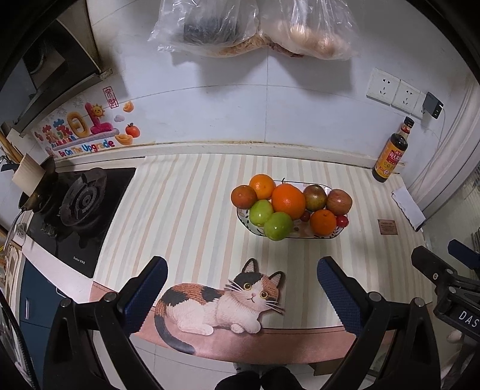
what depth is the soy sauce bottle at pixel (384, 165) at
Roughly is fine. Answer: 17 in
how wide the green fruit at pixel (279, 225) is? Roughly is fine. Answer: 2 in
For the log: distance between the soy sauce bottle at pixel (384, 165) and the fruit plate at pixel (302, 230)? Roughly is fine. Answer: 14 in
